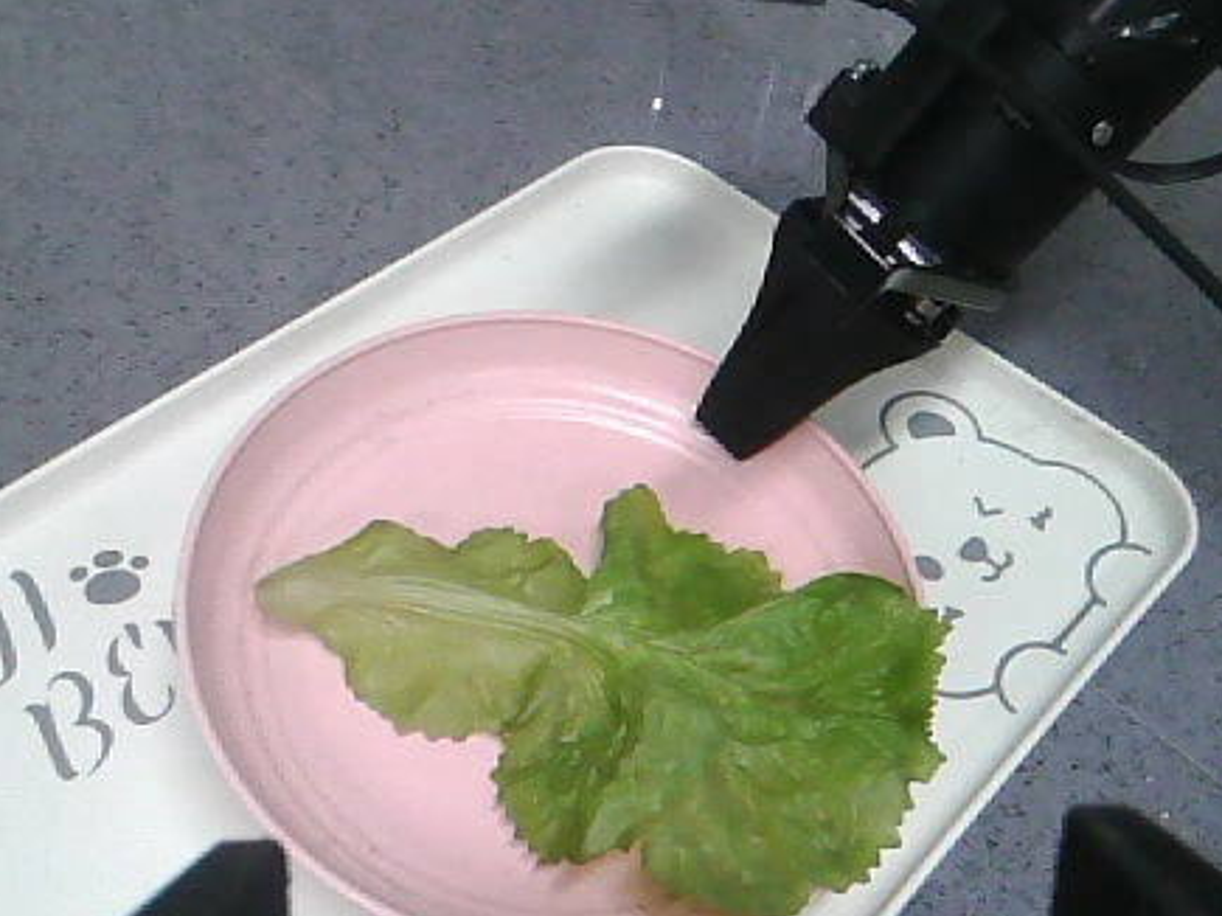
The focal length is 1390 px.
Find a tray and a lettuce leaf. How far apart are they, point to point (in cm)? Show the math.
Tray: pixel (7, 776), depth ≈ 36.0 cm
Lettuce leaf: pixel (712, 720), depth ≈ 34.9 cm
Difference across the image ≈ 18.2 cm
Depth difference = 36.0 - 34.9 = 1.1 cm
Straight-line distance = √(difference across the image² + depth difference²) = √(18.2² + 1.1²) = 18.2 cm
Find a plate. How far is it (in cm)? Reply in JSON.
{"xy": [450, 428], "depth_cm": 44.9}
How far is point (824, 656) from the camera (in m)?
0.365
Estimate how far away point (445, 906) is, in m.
0.352
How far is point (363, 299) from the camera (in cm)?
47.2
